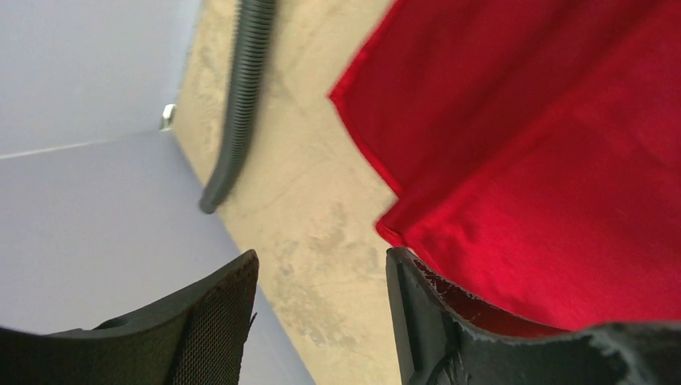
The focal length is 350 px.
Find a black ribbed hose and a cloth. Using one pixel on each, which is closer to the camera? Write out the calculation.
Black ribbed hose: pixel (242, 83), depth ~ 26.2 cm
Cloth: pixel (507, 99), depth ~ 16.1 cm
Compare the depths: 16.1 < 26.2
Closer: cloth
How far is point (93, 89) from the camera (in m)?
0.363
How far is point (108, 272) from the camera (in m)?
0.378
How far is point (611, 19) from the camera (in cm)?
12.9
